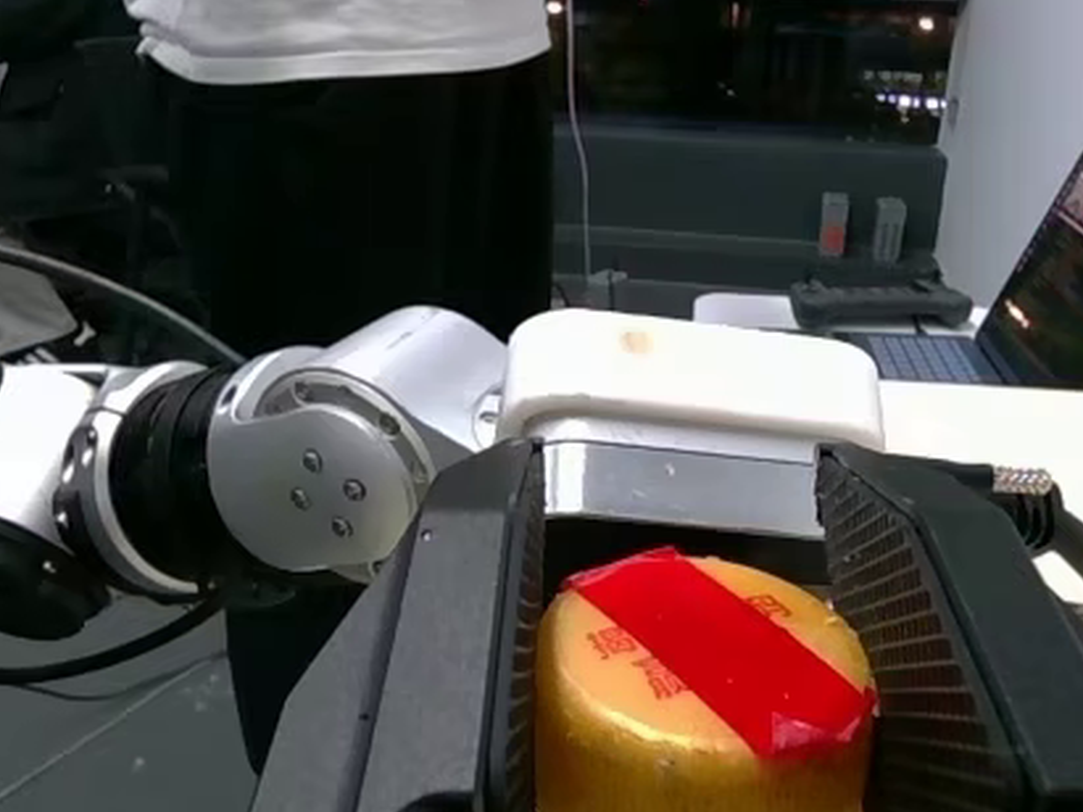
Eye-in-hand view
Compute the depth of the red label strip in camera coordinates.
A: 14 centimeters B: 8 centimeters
B

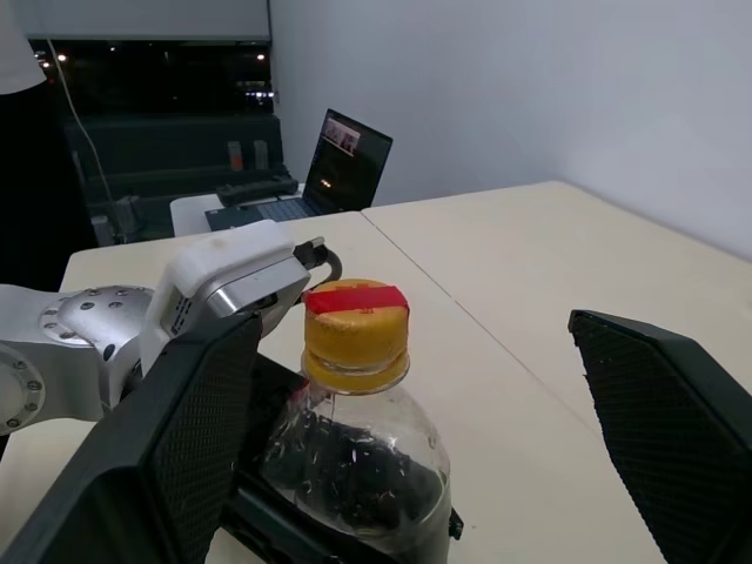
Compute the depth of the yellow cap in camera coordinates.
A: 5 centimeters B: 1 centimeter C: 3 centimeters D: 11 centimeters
D

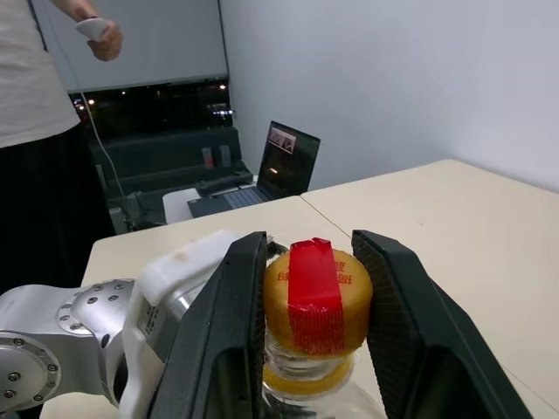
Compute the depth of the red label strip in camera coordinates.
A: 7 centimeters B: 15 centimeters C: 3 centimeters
A

